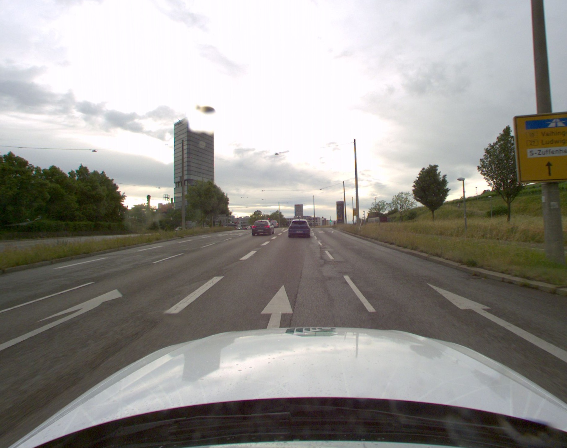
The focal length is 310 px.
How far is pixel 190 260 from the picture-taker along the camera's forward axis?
11.4 m

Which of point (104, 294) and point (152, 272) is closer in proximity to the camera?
point (104, 294)

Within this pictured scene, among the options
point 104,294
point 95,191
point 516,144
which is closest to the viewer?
point 104,294

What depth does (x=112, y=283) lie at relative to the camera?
25.2 ft

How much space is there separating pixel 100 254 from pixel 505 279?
16505 mm

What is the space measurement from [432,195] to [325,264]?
2908 cm

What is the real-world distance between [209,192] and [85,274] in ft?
137

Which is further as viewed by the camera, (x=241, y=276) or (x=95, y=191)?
(x=95, y=191)

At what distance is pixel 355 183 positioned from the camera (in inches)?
1497

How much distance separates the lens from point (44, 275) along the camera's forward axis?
970 cm

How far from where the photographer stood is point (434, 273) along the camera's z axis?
7448 millimetres

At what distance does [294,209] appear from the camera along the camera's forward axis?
75.4 m

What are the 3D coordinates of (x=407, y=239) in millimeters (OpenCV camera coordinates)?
(5961, 710, 14247)

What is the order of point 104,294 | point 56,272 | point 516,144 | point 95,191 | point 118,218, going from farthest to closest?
point 118,218 → point 95,191 → point 56,272 → point 516,144 → point 104,294

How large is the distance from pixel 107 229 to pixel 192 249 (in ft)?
189

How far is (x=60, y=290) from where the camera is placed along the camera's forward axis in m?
7.30

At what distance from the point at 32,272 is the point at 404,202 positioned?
145ft

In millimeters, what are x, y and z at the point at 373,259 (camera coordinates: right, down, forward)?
(2989, 1163, 9912)

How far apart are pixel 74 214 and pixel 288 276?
61.4m

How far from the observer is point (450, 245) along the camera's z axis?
10359mm

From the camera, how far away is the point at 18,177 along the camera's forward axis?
39.9 m

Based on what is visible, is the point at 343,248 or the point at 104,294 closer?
the point at 104,294

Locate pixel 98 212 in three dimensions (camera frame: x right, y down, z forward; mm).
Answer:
(-34749, -2306, 61046)
